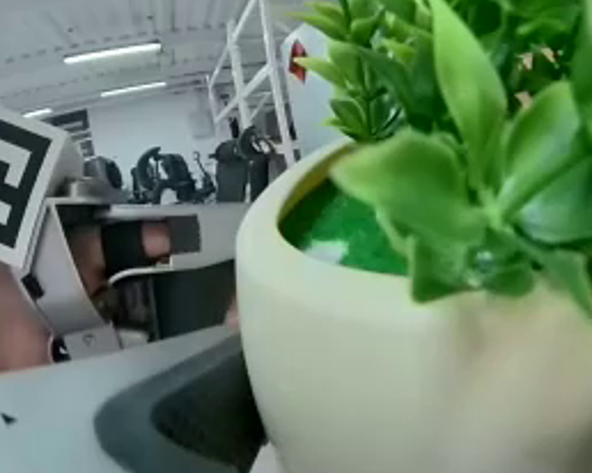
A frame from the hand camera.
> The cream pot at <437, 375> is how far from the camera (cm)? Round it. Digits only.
6
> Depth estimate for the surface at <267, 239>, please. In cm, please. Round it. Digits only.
9
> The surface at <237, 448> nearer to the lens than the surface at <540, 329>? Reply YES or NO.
NO.
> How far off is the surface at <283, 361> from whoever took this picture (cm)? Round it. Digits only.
8
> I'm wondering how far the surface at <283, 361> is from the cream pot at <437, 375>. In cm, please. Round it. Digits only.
3
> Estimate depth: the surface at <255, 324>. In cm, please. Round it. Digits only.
8
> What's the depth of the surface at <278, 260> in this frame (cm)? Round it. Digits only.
8
